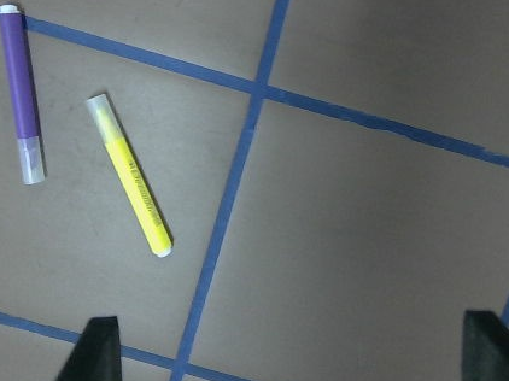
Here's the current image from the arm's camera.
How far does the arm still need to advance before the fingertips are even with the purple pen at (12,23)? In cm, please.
approximately 25.5cm

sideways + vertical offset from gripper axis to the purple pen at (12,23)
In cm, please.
18.1cm to the left / 10.2cm up

